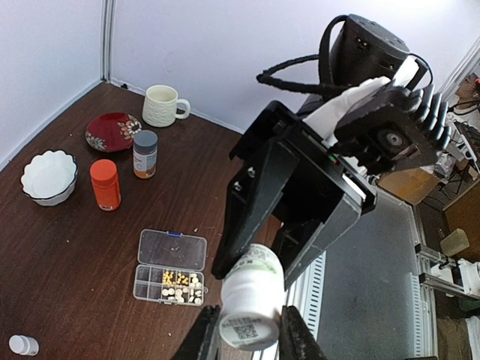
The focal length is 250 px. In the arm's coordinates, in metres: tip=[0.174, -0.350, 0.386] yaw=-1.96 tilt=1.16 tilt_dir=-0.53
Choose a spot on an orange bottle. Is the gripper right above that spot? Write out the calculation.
Orange bottle: at (103, 174)
Where the gripper would land: (249, 318)
Error right in the image ≈ -0.196 m
Error up in the image ≈ 0.262 m
Image right, in the arm's axes = (cos(yaw), sin(yaw)) = (cos(-1.96), sin(-1.96)) = (-0.379, -0.925)
Image up, in the arm's axes = (-sin(yaw), cos(yaw)) = (0.925, -0.379)
Move = error right × image right + error up × image up = -0.196 × (-0.379, -0.925) + 0.262 × (0.925, -0.379) = (0.317, 0.082) m
New position = tip + move = (0.174, -0.350) + (0.317, 0.082) = (0.491, -0.268) m
Distance to move = √(0.317² + 0.082²) = 0.327 m
Lined up (within 0.02 m)? 0.327 ≥ 0.02, so no
